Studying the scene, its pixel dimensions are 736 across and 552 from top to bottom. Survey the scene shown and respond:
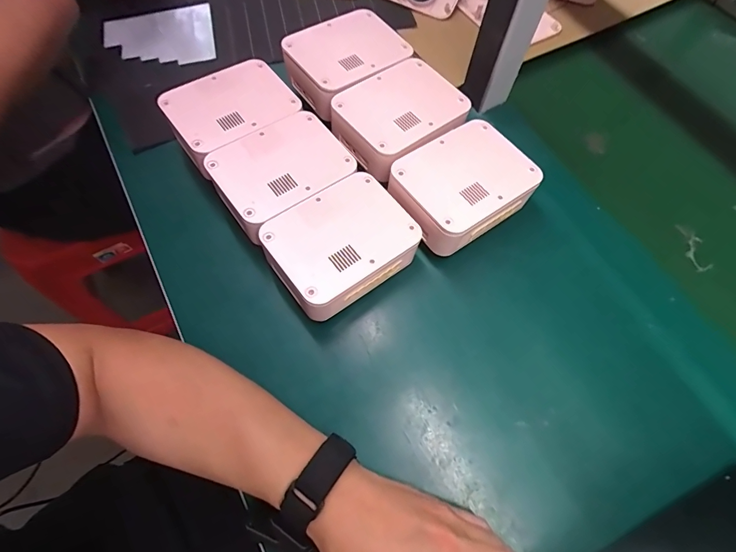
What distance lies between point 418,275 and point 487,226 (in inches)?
3.22

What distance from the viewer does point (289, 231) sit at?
1.184 feet

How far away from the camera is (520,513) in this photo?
323mm

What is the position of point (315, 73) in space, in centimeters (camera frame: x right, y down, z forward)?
(-5.5, -21.0, 41.0)

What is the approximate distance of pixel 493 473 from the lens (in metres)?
0.336

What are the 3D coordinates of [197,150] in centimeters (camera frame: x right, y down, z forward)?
(-16.9, -12.4, 39.4)

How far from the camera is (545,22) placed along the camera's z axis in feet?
1.670

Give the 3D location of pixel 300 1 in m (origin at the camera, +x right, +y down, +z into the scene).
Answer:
(-0.096, -0.390, 0.564)

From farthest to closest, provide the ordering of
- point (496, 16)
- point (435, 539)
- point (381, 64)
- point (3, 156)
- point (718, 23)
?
point (718, 23) > point (3, 156) > point (381, 64) > point (496, 16) > point (435, 539)

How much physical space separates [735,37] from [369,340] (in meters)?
0.742

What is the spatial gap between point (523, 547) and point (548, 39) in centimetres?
55.9

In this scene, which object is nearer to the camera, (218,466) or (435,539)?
(435,539)

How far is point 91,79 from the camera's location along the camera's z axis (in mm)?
534

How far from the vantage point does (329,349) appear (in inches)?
15.24

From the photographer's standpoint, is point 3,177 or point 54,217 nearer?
point 3,177

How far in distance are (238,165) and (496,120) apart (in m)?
0.309

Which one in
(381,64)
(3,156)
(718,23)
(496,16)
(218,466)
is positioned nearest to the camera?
(218,466)

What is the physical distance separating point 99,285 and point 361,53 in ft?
3.667

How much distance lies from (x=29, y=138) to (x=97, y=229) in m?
0.183

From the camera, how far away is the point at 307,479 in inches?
10.60

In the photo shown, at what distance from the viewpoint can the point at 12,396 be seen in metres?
0.246

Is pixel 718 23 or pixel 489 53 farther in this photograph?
pixel 718 23

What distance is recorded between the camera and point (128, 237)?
0.719 m
